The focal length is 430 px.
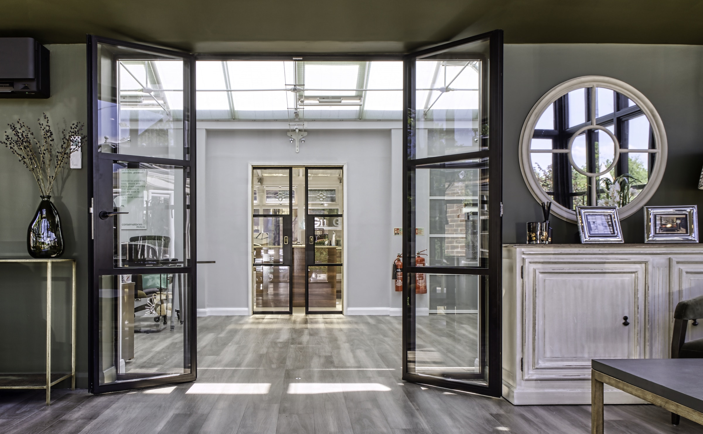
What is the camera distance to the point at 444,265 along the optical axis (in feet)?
10.6

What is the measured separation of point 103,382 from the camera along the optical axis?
306 cm

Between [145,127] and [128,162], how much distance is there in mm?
292

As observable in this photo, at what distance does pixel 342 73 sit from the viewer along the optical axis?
5.81m

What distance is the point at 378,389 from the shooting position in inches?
125

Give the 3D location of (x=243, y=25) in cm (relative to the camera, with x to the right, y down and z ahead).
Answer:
(-73, -130, 294)

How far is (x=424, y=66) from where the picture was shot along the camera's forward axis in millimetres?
3377

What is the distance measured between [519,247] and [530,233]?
0.28 m

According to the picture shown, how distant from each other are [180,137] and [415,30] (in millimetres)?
1927

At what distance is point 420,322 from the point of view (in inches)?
131

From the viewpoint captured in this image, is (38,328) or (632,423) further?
(38,328)

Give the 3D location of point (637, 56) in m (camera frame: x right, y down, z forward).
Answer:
(2.21, -1.24, 3.34)

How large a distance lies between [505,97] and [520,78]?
20cm

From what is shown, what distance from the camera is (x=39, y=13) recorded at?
2824mm

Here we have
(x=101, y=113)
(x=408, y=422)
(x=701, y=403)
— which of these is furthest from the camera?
(x=101, y=113)

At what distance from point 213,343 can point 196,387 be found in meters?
1.66

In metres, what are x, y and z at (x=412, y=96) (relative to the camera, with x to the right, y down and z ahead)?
(0.48, -0.95, 3.44)

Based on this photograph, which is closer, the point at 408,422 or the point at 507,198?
the point at 408,422

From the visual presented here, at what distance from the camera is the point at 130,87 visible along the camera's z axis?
322cm

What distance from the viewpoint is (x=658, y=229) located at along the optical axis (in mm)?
3133

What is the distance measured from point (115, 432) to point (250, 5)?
262 centimetres

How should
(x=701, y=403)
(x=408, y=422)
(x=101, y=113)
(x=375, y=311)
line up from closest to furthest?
(x=701, y=403) < (x=408, y=422) < (x=101, y=113) < (x=375, y=311)
